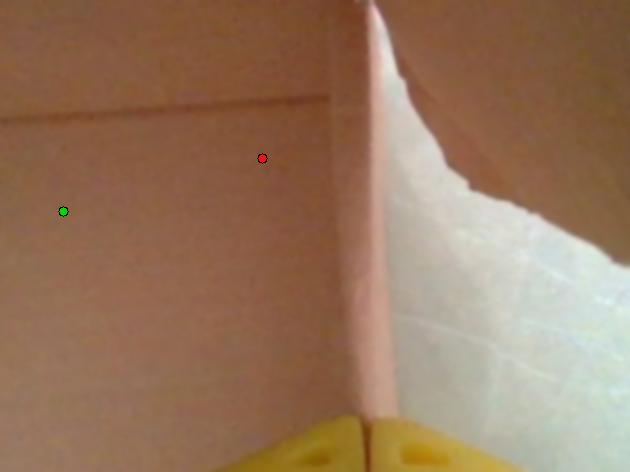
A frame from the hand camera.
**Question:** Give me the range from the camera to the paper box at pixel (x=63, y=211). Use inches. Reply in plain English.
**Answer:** 5.7 in or so.

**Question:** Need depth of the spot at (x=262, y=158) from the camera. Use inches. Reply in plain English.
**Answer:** 5.6 in, roughly.

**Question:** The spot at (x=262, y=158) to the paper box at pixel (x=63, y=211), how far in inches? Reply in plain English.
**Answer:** Close to 1.6 in.

